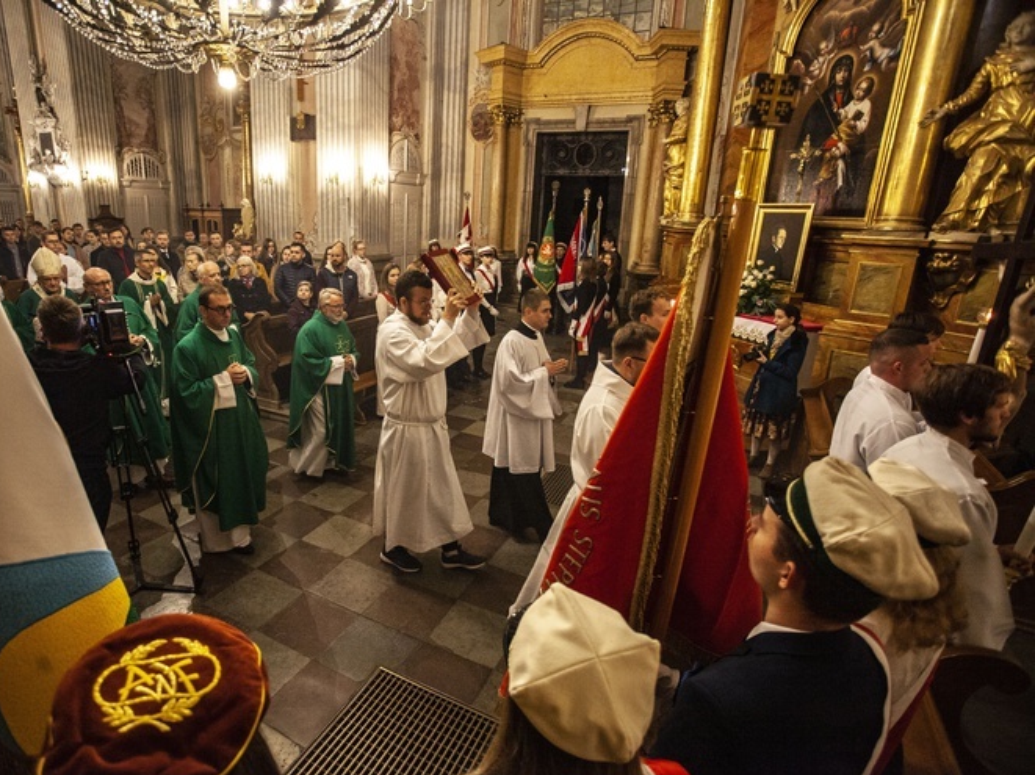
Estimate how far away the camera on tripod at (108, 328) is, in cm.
318.2
